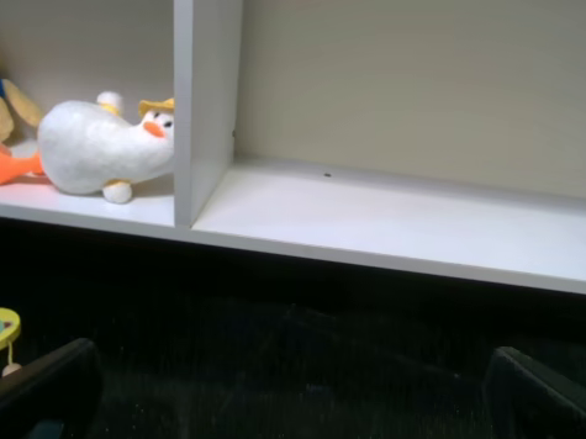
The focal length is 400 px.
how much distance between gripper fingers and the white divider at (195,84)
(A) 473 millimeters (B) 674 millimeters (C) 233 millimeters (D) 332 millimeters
(C)
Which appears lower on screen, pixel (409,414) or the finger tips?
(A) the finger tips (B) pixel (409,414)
(B)
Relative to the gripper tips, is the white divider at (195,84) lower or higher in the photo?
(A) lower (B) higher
(B)
